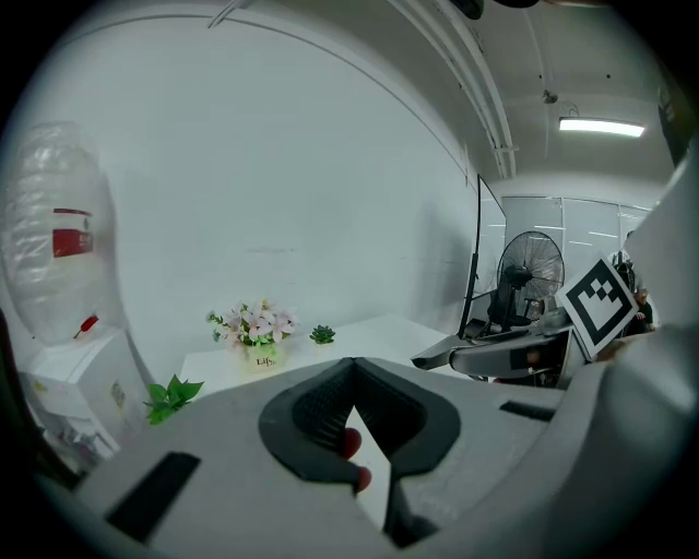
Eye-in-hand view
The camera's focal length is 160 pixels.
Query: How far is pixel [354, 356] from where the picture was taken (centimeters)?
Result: 48.6 centimeters, roughly.
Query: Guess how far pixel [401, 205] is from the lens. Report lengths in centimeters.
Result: 91.0 centimeters.
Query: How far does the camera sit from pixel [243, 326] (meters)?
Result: I'd say 0.324 meters.
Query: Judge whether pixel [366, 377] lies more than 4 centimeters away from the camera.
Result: Yes.
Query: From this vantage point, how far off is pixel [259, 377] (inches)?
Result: I'd say 13.6 inches.
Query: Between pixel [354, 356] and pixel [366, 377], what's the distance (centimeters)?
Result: About 43.9 centimeters, straight-line.
